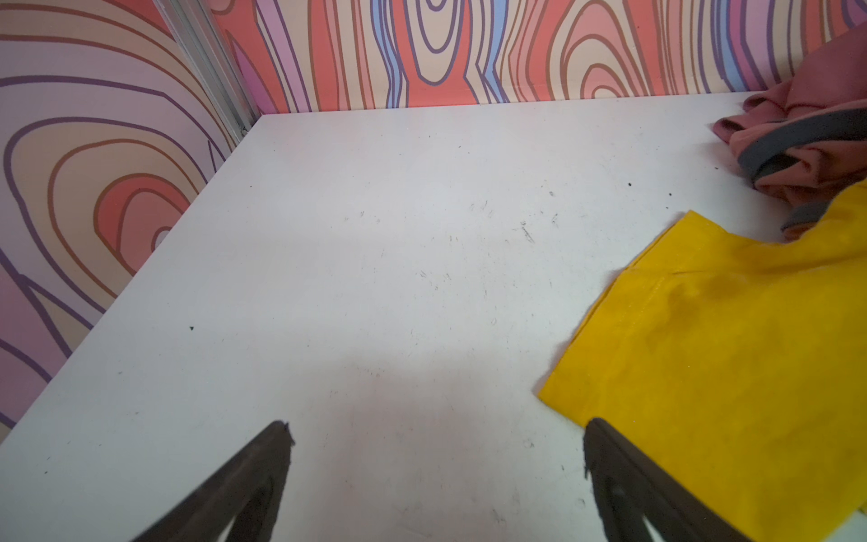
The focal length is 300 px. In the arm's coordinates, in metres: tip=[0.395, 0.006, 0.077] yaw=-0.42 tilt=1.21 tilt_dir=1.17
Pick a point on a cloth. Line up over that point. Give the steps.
Cloth: at (715, 356)
Spot straight below the gripper: (440, 483)
Error right in the picture ~ 0.141 m
Error up in the picture ~ 0.045 m
Picture right, in the arm's axes = (cos(yaw), sin(yaw)) = (cos(-0.42), sin(-0.42)) = (0.913, -0.408)
Picture up, in the arm's axes = (-sin(yaw), cos(yaw)) = (0.408, 0.913)
Move = error right * picture right + error up * picture up = 0.141 * (0.913, -0.408) + 0.045 * (0.408, 0.913) = (0.147, -0.016) m
New position = tip + move = (0.395, 0.006) + (0.147, -0.016) = (0.542, -0.010) m
Length of the move = sqrt(0.147**2 + (-0.016)**2) = 0.148 m
Lined up already (within 0.02 m)? 0.148 >= 0.02, so no
